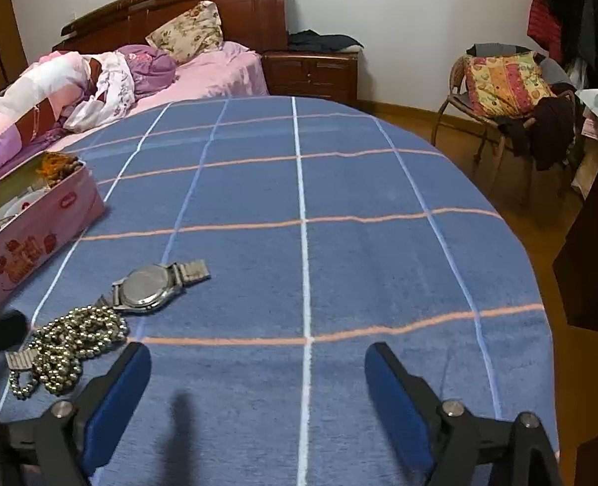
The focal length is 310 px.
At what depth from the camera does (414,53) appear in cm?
162.4

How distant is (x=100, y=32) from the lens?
1.52m

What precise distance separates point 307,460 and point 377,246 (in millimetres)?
128

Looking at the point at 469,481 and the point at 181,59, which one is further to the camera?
the point at 181,59

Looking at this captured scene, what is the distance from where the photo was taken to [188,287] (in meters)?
0.17

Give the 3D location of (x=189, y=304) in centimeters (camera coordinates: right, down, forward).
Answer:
(-6.1, 3.4, 16.1)

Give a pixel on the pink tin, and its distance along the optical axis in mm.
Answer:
(31, 243), 169 mm

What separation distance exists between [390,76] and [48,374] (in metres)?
2.19

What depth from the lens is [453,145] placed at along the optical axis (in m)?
1.62

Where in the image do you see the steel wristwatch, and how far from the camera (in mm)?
(151, 288), 161 mm

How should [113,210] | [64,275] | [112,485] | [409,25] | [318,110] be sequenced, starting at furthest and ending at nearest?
[409,25] → [318,110] → [113,210] → [64,275] → [112,485]

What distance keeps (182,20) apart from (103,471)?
1996 mm

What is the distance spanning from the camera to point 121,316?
0.15 m

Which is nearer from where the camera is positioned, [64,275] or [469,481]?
[469,481]

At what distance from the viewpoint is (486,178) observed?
137.1 centimetres

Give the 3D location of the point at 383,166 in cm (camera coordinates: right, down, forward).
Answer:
(7.5, -6.6, 25.3)

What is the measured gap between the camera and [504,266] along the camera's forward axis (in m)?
0.17

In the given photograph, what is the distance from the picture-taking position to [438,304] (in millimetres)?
150

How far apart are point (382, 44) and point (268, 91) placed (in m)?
0.85
